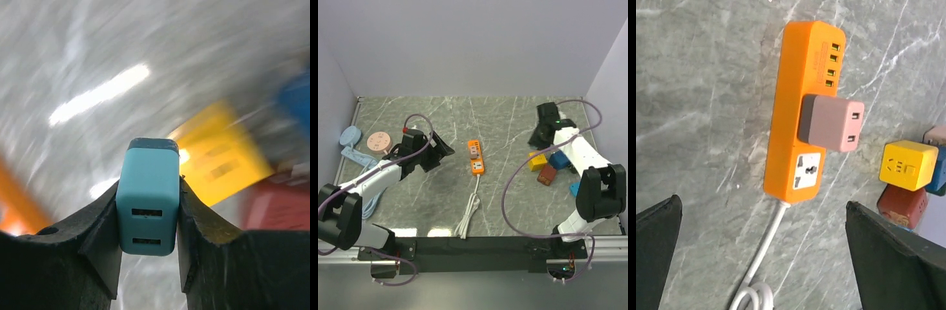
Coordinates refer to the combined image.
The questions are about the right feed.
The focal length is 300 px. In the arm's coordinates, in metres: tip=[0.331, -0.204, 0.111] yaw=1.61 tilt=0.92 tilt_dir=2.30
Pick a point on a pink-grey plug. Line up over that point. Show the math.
Pink-grey plug: pixel (833, 123)
Where the gripper would land: (668, 160)
Error right in the image: about 0.103 m
Error up in the image: about 0.023 m
Image right, in the arm's axes = (cos(yaw), sin(yaw)) = (cos(1.61), sin(1.61)) = (-0.039, 0.999)
Image up, in the arm's axes = (-sin(yaw), cos(yaw)) = (-0.999, -0.039)
Move = error right * image right + error up * image up = 0.103 * (-0.039, 0.999) + 0.023 * (-0.999, -0.039) = (-0.027, 0.102) m
New position = tip + move = (0.331, -0.204) + (-0.027, 0.102) = (0.304, -0.102) m
Distance to move = sqrt((-0.027)^2 + 0.102^2) = 0.106 m
Lined up before moving (within 0.02 m)? 0.106 >= 0.02, so no
